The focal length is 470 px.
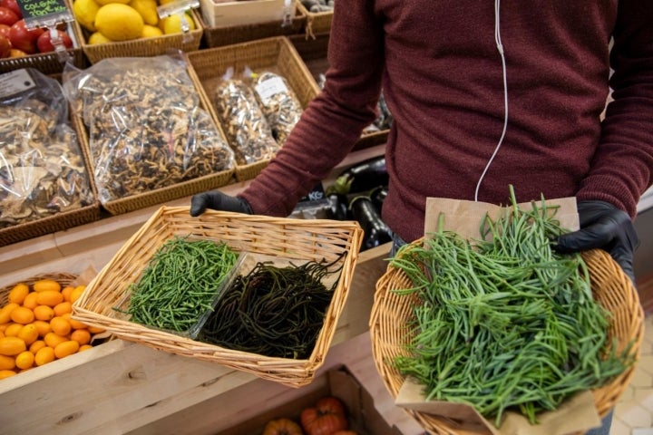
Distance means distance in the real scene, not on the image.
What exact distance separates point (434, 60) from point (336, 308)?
514mm

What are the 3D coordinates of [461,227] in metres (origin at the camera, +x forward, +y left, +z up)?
(0.88, -0.25, -0.02)

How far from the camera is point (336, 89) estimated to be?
1072 mm

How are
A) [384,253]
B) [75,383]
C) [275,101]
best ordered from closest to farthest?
[75,383] < [384,253] < [275,101]

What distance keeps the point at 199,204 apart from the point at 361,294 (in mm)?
491

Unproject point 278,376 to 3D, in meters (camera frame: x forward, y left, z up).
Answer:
(0.86, 0.09, -0.29)

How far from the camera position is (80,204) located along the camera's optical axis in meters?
1.45

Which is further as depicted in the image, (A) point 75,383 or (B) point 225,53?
(B) point 225,53

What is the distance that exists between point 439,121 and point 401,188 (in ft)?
0.58

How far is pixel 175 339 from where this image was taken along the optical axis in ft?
2.80

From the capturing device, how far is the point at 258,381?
157cm

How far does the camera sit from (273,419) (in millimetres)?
1701

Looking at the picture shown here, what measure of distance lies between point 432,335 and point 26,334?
3.38ft

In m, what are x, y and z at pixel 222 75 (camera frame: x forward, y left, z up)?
(2.03, 0.45, 0.61)

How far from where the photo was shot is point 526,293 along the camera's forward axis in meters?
0.73

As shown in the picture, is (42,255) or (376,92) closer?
(376,92)

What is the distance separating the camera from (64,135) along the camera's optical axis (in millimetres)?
1579

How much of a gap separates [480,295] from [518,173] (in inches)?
11.9

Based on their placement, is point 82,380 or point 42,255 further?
point 42,255

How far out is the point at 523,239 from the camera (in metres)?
0.80

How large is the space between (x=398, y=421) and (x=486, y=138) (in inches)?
39.7

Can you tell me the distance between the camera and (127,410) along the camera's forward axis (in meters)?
1.16

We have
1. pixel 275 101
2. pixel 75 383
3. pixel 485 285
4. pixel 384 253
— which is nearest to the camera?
pixel 485 285
